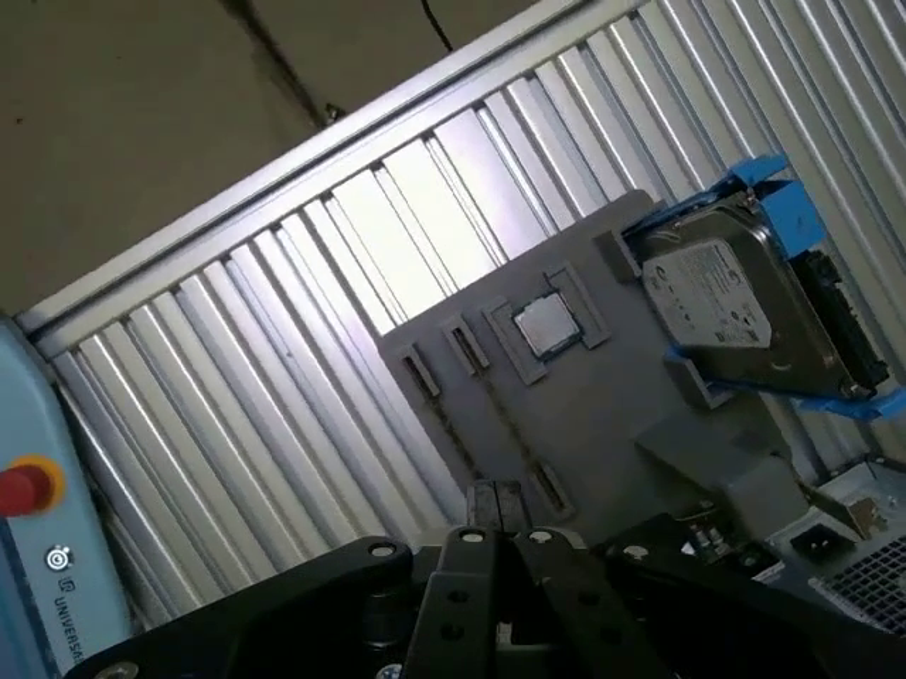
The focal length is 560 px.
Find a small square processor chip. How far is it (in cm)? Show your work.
Location: (545, 326)
Edge pixels: (534, 302), (560, 349)
Span in pixels = sqrt((560 - 534)**2 + (349 - 302)**2) = 54 px
Physical span ~ 3.5 cm
Distance = focal length * physical span / span in pixels = 560 * 3.5 / 54 = 36.3 cm
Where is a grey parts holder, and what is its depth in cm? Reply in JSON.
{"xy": [595, 426], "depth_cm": 37.1}
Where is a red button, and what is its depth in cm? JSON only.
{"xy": [29, 488], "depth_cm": 32.7}
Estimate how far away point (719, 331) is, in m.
0.298
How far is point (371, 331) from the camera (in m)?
0.375
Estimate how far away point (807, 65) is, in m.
0.368
